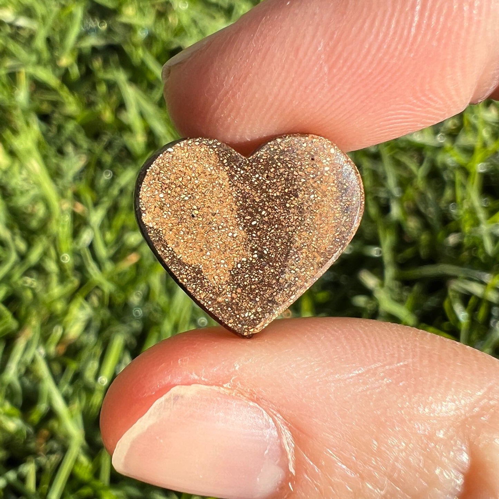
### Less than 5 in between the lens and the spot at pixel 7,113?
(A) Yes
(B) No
(A)

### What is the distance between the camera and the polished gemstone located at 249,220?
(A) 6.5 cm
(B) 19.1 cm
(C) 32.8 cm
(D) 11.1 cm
(A)

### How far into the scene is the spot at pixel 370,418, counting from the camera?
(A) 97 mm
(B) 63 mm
(B)

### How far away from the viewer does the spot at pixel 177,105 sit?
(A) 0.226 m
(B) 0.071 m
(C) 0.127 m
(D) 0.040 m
(B)

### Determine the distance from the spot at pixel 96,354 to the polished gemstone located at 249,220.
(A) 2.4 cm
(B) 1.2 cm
(A)

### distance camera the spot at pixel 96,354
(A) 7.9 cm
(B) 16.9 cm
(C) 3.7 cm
(A)

